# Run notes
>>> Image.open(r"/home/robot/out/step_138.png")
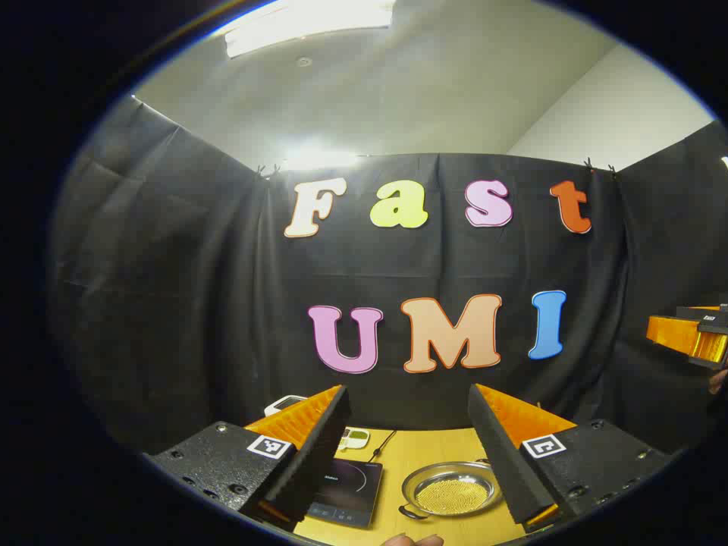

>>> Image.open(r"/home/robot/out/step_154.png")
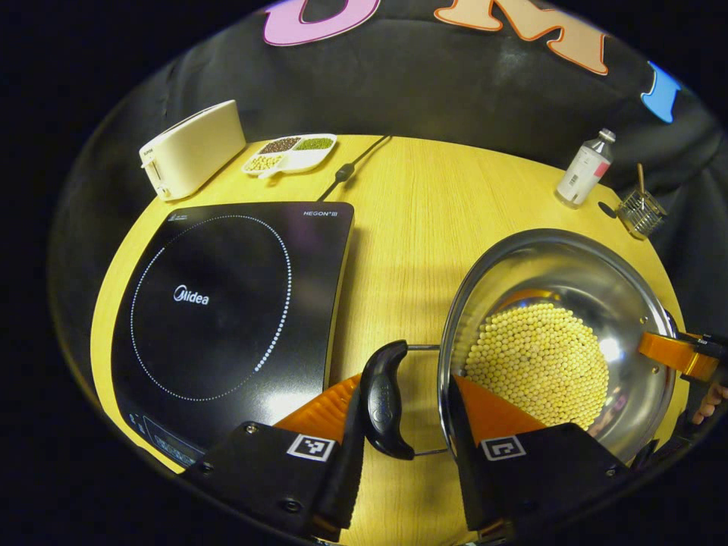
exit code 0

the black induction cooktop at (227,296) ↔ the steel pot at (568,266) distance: 30.1 centimetres.
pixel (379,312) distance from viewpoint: 21.1 centimetres.
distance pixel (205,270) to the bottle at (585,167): 51.5 centimetres.
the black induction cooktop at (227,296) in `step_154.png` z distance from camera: 17.3 centimetres.
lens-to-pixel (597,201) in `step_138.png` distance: 64.2 centimetres.
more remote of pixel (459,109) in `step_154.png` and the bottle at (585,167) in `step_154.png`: Pixel (459,109) in `step_154.png`.
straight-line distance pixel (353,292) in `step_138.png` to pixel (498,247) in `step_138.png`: 54.7 centimetres.
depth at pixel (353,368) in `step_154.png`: 18.3 centimetres.
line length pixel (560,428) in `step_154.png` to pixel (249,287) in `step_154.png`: 21.3 centimetres.
